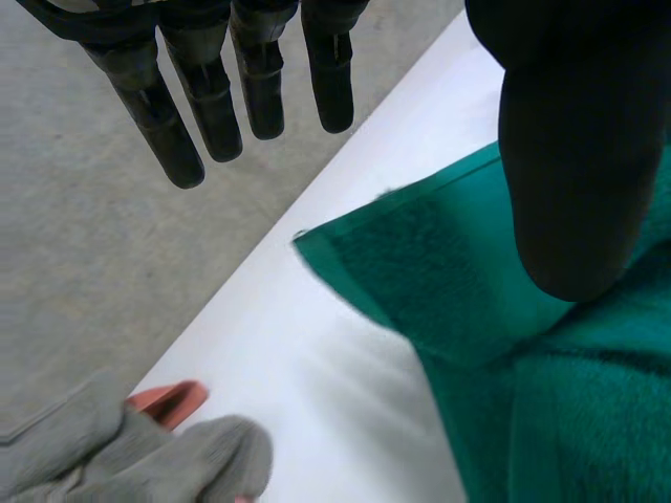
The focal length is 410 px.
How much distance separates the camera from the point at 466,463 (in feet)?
0.677

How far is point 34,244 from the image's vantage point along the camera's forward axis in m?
0.565

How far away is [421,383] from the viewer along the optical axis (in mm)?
263

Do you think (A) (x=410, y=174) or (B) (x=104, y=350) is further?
(B) (x=104, y=350)

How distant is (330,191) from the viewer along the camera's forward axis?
635mm

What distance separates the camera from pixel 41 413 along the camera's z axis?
41.5 cm

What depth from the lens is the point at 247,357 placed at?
44.2cm

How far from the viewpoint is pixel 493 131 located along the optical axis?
1.370 ft

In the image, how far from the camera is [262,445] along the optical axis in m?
0.305

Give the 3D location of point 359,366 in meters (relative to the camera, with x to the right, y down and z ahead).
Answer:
(0.017, 0.085, 0.314)

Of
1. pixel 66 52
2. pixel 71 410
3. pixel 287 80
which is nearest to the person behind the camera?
pixel 71 410

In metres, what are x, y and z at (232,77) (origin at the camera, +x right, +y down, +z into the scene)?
(-0.170, -0.290, 0.667)

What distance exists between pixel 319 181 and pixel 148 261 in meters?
0.308

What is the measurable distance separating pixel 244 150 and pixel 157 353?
362 millimetres

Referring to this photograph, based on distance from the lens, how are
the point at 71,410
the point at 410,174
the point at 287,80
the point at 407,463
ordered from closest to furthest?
the point at 407,463, the point at 71,410, the point at 410,174, the point at 287,80

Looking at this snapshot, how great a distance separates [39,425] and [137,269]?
28.1 centimetres

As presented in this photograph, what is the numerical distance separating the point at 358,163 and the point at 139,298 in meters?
0.398

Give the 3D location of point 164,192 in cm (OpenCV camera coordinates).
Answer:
(-26.8, -9.8, 63.9)

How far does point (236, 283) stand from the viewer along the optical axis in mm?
650

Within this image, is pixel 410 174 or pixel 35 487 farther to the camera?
pixel 410 174

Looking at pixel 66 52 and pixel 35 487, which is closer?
pixel 35 487

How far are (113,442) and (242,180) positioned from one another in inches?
17.50

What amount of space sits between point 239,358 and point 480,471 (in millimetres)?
313
